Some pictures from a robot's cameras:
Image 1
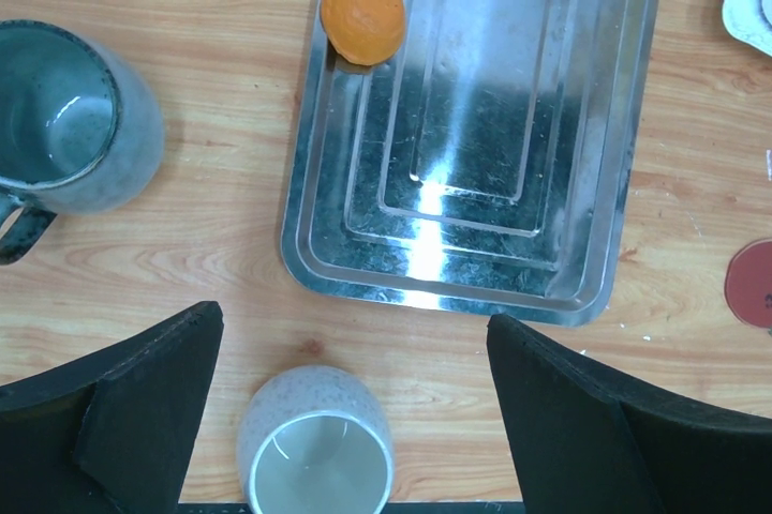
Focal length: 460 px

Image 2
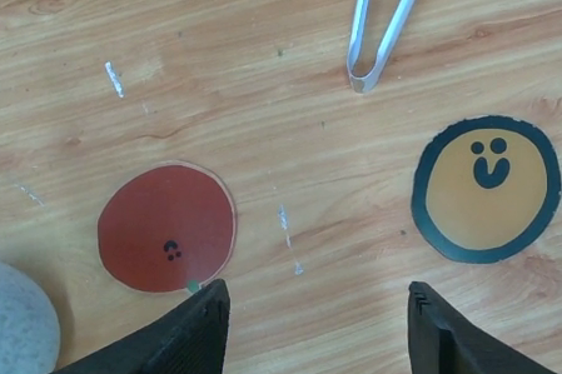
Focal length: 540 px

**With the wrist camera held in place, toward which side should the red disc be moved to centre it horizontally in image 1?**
left

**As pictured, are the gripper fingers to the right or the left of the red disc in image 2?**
right

